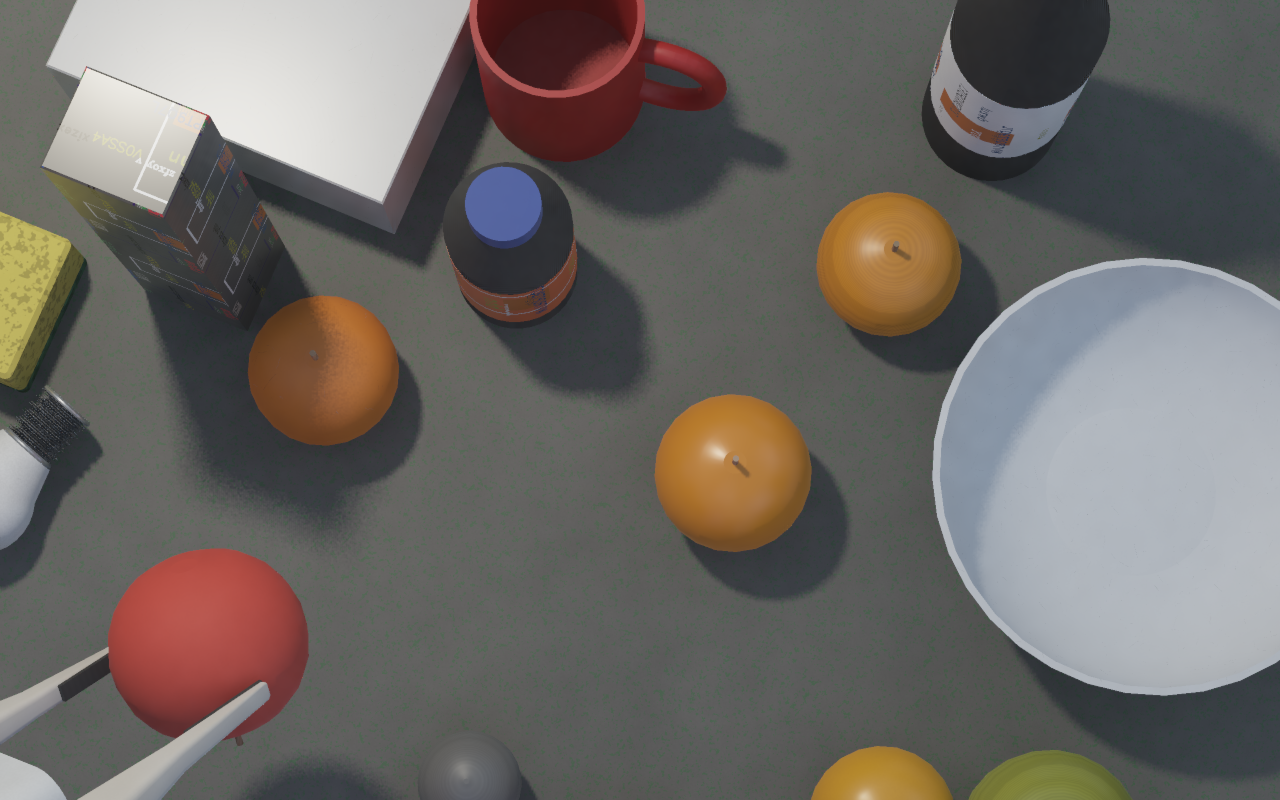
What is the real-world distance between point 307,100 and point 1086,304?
0.338 meters

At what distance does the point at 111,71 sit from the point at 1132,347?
17.63 inches

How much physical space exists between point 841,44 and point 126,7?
0.310 meters

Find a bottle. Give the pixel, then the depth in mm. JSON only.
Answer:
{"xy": [511, 244], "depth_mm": 1087}

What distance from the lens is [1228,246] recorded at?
1.199 meters

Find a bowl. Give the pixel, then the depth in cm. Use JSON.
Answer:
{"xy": [1122, 475], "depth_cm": 117.8}

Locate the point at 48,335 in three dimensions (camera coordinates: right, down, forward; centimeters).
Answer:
(-25.4, -2.8, 118.4)

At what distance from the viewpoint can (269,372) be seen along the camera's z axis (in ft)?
3.731

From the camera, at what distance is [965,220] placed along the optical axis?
1.201 m

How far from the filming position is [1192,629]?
3.791 ft

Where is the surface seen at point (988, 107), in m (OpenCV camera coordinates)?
(0.139, -0.117, 1.101)

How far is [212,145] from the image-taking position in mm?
1013

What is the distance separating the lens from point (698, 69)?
1.127 metres

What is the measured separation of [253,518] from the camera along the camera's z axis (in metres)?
1.180

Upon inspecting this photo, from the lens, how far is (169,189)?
3.240ft

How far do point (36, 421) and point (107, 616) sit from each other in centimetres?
8.9
